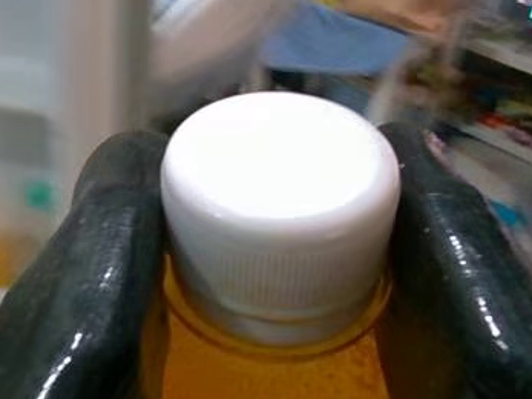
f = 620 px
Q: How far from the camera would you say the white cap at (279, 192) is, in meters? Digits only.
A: 0.068
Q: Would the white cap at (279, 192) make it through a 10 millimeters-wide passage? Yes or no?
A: no
